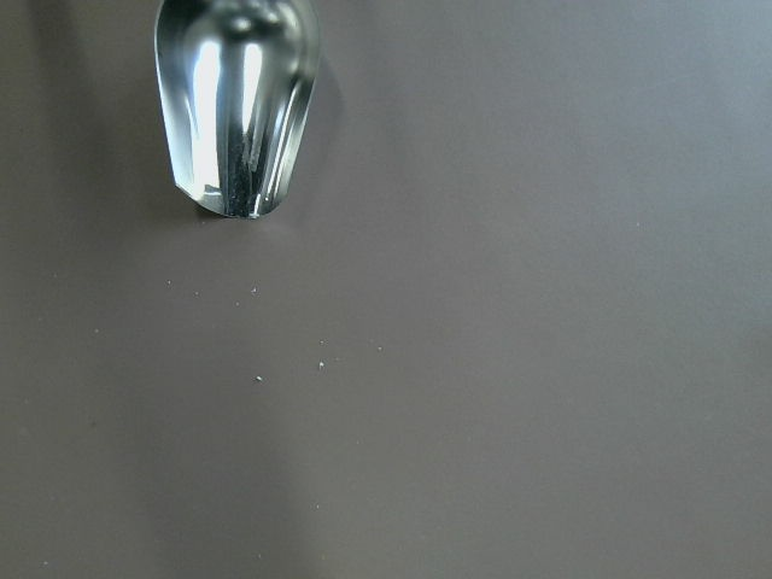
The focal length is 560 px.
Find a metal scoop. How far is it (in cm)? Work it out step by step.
Position in the image: (237, 60)
Edges: (163, 109), (306, 109)
Size in the image = 306 - 163 = 143 px
Real size ≈ 8.5 cm
Distance = focal length * real size / size in the image = 560 * 8.5 / 143 = 33.3 cm
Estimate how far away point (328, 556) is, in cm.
34.6
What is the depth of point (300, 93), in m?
0.350
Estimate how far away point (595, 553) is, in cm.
34.8
